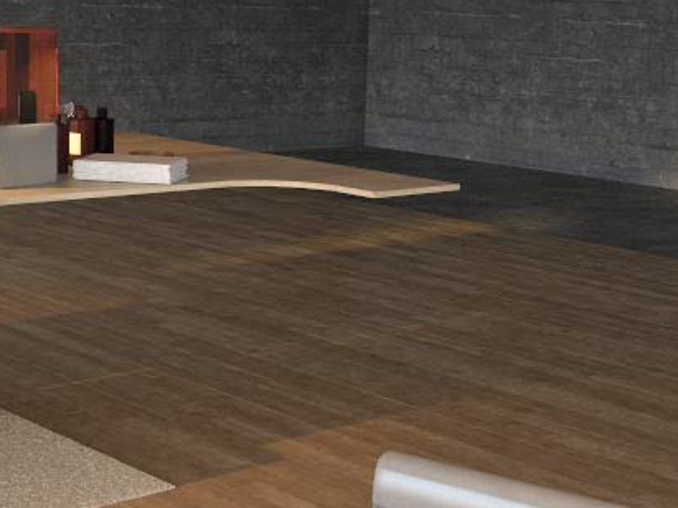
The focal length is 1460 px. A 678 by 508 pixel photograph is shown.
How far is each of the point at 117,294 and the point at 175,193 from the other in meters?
3.20

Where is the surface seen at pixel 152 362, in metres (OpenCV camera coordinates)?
(-0.66, 0.38, 5.23)

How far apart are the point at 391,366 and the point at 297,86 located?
8.06 m

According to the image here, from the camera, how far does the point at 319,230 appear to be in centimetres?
823

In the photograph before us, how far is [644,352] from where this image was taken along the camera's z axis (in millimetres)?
5580

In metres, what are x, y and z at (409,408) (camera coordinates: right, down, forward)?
(0.23, 0.50, 4.74)

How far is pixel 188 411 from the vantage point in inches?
182

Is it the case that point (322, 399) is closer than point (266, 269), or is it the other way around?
point (322, 399)

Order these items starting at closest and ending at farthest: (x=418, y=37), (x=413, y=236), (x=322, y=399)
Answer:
(x=322, y=399)
(x=413, y=236)
(x=418, y=37)

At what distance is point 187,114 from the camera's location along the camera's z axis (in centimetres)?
1228

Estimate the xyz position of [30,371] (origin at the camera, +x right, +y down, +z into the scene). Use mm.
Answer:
(-1059, 404, 5050)

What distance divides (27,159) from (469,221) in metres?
4.76

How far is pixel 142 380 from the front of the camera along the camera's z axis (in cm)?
498

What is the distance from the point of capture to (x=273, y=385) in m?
4.97

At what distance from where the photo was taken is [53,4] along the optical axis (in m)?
11.3

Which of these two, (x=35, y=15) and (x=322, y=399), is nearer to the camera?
(x=322, y=399)

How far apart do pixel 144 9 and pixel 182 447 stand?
8070 mm

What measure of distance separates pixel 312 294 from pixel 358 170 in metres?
1.66

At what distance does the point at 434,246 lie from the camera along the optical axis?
780cm

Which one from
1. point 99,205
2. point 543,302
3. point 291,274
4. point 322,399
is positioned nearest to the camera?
point 322,399

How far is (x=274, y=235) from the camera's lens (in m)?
8.01

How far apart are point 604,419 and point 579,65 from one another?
7.45 m

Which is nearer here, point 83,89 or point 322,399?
point 322,399
